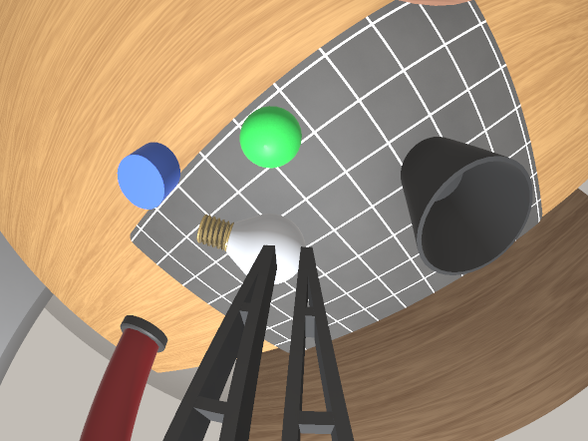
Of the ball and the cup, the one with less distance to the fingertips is the ball.
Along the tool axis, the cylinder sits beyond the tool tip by 9.2 cm.
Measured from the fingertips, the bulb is 10.5 cm away.
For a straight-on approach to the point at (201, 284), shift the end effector 13.1 cm left and 16.3 cm down.
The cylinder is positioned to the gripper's left.
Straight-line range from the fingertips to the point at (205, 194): 16.0 cm.
